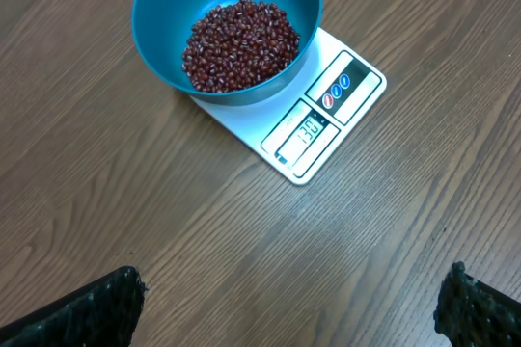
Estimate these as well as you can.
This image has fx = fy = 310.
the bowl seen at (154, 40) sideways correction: 130 mm left
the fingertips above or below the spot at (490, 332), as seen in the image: above
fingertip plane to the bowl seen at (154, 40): 243 mm
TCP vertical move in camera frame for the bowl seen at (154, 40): up
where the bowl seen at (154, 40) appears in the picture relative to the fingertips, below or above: above
